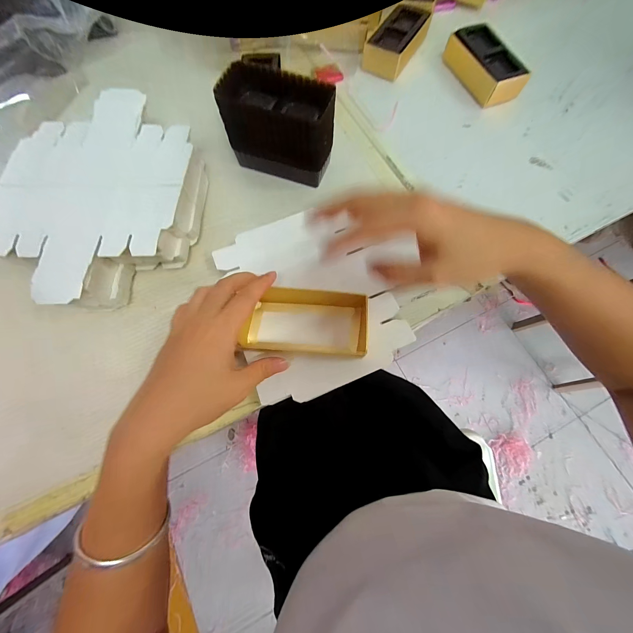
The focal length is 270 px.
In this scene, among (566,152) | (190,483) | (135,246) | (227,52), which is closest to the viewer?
(135,246)

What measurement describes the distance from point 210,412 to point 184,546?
956 mm

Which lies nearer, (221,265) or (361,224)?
(361,224)

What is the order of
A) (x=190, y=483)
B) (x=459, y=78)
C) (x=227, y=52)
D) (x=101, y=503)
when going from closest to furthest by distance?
(x=101, y=503) < (x=459, y=78) < (x=227, y=52) < (x=190, y=483)

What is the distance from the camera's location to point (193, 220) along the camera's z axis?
29.8cm

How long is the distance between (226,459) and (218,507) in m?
0.138

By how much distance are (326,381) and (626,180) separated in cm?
44.3

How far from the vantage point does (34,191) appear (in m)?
0.276

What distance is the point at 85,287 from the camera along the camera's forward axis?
0.248 meters

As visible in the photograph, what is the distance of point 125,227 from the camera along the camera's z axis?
264mm

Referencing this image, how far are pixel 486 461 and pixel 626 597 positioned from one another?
0.409 metres

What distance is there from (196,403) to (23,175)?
1.046 feet

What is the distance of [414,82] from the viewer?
387 mm

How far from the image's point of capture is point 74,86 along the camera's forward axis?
0.397m

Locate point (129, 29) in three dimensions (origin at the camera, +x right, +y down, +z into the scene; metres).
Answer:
(-0.293, -0.450, 0.423)

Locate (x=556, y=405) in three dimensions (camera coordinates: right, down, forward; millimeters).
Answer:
(826, 308, 931)

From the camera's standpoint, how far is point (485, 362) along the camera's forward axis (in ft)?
3.257

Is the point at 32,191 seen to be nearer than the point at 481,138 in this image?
Yes

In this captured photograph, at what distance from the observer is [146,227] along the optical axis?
0.264 metres

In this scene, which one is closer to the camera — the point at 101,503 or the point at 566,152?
the point at 101,503

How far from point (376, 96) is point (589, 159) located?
11.25 inches

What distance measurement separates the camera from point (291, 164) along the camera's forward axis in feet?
1.028

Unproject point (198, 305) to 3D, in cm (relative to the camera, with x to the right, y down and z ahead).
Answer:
(-9.5, -0.9, 21.6)
